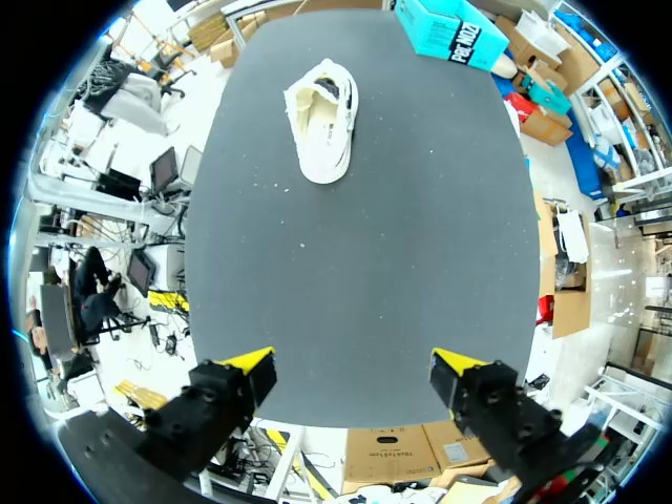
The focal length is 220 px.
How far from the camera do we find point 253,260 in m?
0.33

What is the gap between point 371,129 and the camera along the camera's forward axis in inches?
12.99

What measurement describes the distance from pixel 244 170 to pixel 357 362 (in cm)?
38.5

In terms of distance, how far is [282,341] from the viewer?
1.091 ft

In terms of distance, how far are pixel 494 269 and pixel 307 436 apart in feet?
4.56

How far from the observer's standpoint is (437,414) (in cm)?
32.7

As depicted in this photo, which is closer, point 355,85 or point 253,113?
point 355,85

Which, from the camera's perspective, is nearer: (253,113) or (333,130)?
(333,130)

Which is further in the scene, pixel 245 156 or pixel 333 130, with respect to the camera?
pixel 245 156

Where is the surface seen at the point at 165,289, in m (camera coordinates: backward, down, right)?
(-0.791, 0.101, -0.906)

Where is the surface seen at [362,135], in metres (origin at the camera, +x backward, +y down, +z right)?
(-0.330, -0.228, 0.021)

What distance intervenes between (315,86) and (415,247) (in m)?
0.28

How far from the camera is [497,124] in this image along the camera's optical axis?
0.33 m

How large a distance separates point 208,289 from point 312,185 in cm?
25.9

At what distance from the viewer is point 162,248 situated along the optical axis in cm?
79.8

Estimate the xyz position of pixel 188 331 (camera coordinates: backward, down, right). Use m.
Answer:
(-1.095, 0.404, -1.045)

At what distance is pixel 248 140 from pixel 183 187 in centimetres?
94.3

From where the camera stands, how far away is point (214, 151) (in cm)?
33.9

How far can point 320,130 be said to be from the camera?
31.1cm

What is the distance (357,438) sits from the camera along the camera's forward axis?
2.946 feet

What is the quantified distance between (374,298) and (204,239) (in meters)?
0.32
